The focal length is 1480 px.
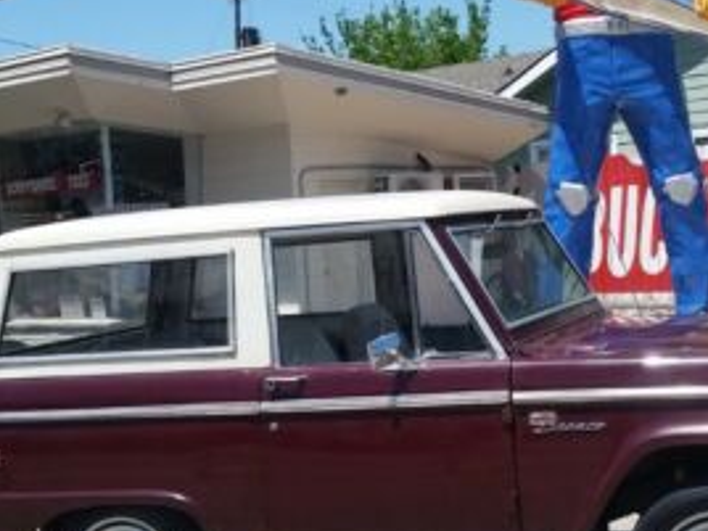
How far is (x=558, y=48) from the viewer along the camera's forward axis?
10388 mm

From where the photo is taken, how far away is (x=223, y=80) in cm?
1360

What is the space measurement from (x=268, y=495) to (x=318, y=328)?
656 mm

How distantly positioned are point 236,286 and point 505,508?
1372mm

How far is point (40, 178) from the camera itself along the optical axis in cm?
1551

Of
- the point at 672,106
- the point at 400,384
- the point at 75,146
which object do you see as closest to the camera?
the point at 400,384

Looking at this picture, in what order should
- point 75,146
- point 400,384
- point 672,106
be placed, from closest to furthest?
point 400,384
point 672,106
point 75,146

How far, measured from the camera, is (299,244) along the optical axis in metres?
5.80

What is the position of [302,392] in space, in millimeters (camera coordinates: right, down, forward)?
(-190, 475, 5624)

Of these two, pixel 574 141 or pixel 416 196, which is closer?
pixel 416 196

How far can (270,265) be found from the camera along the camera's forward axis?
19.0ft

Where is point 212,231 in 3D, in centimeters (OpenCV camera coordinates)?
(-55, -14, 591)

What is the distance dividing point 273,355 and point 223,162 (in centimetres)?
951

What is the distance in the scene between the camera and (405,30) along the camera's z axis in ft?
147

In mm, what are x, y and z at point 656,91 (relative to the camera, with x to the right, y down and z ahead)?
(2095, -1208, 10071)

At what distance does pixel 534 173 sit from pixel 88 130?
6.33 metres

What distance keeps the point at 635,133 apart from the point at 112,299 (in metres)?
5.30

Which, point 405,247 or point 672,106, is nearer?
point 405,247

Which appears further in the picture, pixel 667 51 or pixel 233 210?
pixel 667 51

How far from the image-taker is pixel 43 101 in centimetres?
1420

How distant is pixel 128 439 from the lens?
591 centimetres

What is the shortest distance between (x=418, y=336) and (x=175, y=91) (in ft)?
29.1

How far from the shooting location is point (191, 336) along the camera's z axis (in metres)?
5.94
